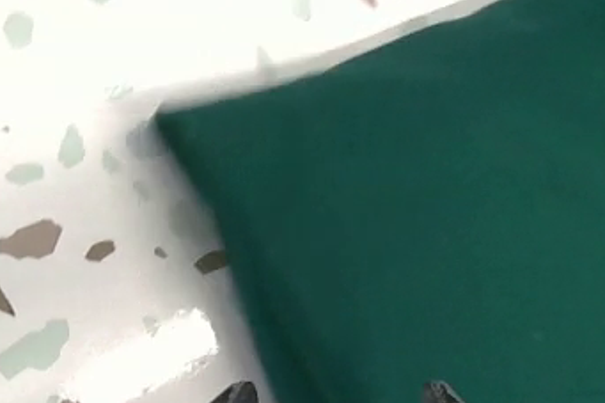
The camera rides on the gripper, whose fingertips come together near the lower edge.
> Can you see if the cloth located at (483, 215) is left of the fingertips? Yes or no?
no
